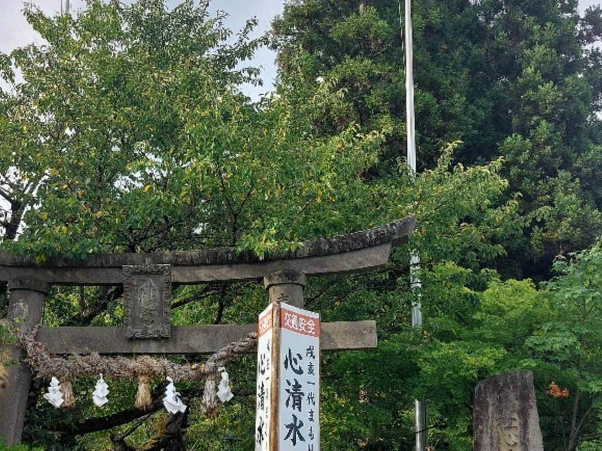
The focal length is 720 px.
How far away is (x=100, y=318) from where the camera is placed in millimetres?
10785

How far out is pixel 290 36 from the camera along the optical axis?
884 inches

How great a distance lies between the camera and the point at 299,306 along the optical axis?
8.00m

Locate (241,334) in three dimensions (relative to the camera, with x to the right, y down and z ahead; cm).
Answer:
(-66, 121, 802)

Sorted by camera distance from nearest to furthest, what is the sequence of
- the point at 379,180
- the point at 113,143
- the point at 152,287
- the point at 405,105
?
the point at 152,287, the point at 113,143, the point at 379,180, the point at 405,105

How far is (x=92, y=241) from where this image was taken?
8.17m

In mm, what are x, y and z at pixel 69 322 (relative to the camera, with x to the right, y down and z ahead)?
(-3166, 1329, 9797)

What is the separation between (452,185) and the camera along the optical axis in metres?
10.4

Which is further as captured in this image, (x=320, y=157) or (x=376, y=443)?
(x=376, y=443)

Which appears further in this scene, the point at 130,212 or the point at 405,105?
the point at 405,105

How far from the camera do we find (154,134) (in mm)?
9880

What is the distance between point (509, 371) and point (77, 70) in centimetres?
714

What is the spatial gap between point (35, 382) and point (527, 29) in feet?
65.1

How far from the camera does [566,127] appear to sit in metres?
21.9

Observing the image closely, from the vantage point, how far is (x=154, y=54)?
12924mm

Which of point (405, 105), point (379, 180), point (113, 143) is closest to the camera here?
point (113, 143)

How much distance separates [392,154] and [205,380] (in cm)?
1298

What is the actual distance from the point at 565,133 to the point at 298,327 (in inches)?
704

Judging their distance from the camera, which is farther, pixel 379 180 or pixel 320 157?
pixel 379 180

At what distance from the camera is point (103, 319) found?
10.7 meters

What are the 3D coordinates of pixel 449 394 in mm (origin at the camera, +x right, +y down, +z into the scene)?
(1976, 2250, 9614)

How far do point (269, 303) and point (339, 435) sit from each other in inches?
124

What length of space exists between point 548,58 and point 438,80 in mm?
3565
